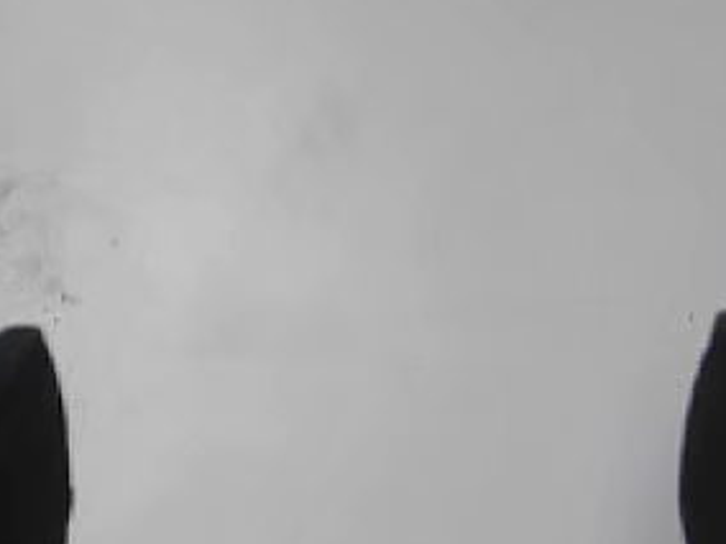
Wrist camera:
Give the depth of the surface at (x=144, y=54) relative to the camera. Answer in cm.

The surface at (x=144, y=54) lies at roughly 43.0 centimetres from the camera.

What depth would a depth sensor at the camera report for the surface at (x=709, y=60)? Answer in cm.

The z-distance from the camera to the surface at (x=709, y=60) is 40.8 centimetres.

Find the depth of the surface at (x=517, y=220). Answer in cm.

The camera depth at the surface at (x=517, y=220) is 40.6 centimetres.

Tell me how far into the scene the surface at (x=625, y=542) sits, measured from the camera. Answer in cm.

The camera depth at the surface at (x=625, y=542) is 38.5 centimetres.

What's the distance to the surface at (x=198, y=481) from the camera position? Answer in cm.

From the viewpoint of this photo, the surface at (x=198, y=481) is 40.3 centimetres away.

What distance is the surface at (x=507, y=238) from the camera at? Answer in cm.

The surface at (x=507, y=238) appears at a camera distance of 40.5 centimetres.

